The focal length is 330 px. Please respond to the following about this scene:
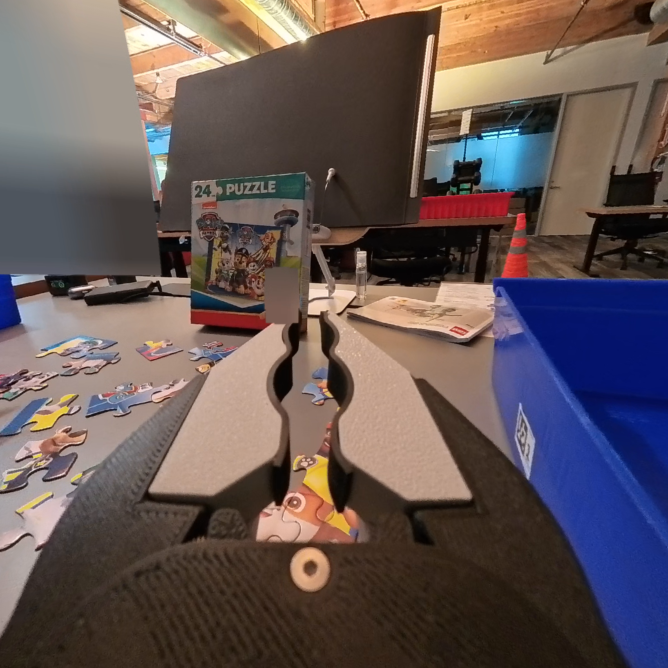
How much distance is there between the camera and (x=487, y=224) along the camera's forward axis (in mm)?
1541

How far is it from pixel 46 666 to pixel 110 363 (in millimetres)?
443

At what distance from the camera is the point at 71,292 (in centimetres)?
70.6

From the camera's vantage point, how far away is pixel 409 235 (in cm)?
195.5

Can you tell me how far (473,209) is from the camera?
162.5 centimetres

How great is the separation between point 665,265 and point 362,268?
4.907m

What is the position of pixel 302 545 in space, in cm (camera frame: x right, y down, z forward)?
(-0.5, 3.4, 5.2)

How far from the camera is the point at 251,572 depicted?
48mm

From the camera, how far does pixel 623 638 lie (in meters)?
0.094

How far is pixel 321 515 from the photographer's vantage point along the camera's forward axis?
19.6 cm

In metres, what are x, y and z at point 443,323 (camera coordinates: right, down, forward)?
(0.150, -0.015, 0.474)

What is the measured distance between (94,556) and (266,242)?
1.444 ft

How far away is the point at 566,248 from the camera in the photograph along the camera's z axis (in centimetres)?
522.0

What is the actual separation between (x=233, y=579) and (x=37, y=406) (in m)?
0.392

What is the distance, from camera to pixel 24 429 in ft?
0.906

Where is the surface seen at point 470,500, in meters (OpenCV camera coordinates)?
(0.026, 0.032, 0.065)

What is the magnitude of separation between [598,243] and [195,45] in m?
6.399

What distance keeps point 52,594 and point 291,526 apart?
0.161 meters
